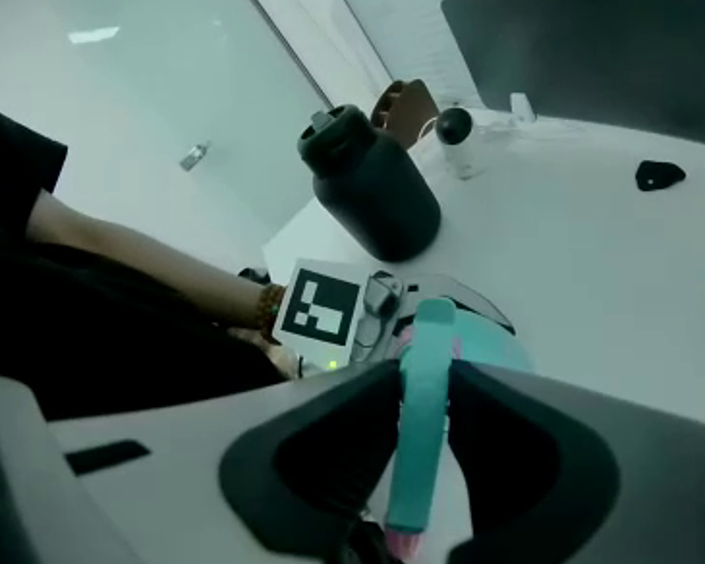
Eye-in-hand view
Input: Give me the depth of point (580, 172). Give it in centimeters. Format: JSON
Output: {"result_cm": 29.4}
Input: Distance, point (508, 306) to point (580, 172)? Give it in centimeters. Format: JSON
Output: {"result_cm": 21.7}
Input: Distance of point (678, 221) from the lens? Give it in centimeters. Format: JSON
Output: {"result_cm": 18.5}
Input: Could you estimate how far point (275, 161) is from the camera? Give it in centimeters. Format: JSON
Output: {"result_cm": 155.9}
